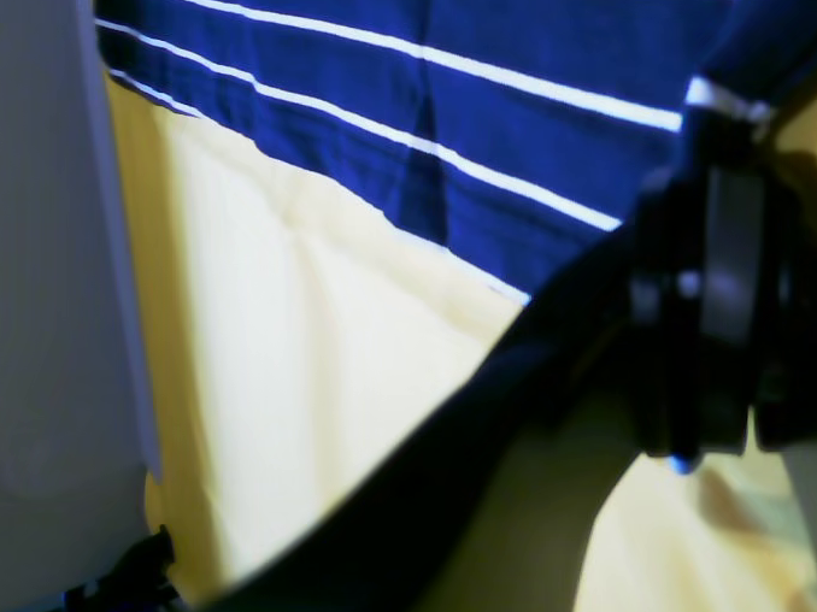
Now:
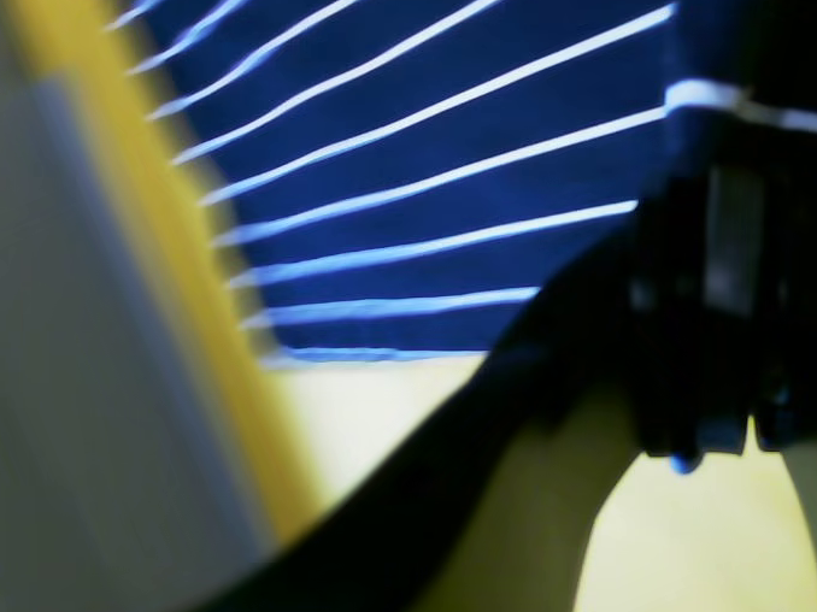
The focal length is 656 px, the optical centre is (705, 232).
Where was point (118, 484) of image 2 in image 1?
[29, 225]
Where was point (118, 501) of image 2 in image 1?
[25, 243]
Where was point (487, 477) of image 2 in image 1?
on the gripper
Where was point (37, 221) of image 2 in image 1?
out of view
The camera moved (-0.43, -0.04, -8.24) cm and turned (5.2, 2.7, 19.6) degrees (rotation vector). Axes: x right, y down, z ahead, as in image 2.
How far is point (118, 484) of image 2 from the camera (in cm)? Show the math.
Same point in image 1: (29, 225)
Lens distortion: too large to triangulate
Estimated depth ≈ 50.5 cm
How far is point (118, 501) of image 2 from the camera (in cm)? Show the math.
Same point in image 1: (25, 243)
Lens distortion: too large to triangulate
Estimated depth ≈ 50.5 cm
